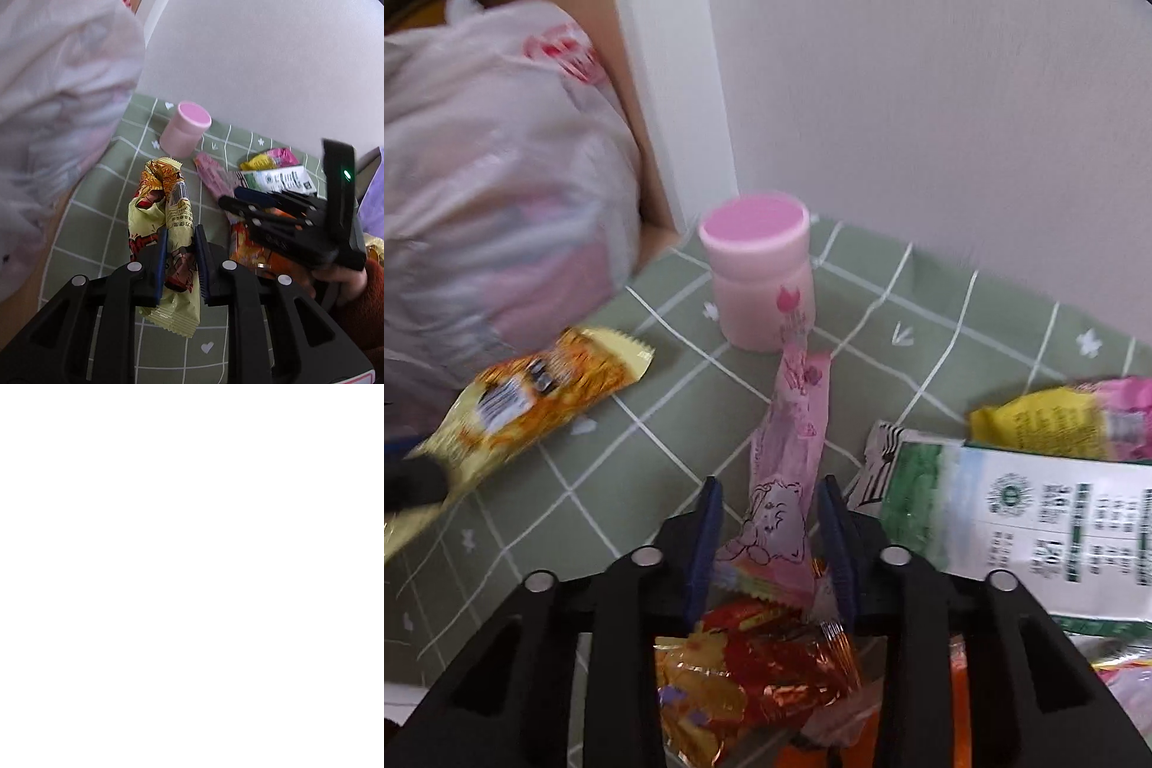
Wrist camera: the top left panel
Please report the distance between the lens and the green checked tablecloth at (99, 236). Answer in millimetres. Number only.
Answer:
149
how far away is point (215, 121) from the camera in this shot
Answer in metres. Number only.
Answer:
0.32
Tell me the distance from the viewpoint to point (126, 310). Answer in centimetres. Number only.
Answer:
5
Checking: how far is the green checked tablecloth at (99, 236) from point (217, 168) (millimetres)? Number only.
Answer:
188
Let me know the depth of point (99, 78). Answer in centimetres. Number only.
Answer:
9
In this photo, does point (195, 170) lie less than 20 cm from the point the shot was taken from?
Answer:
no
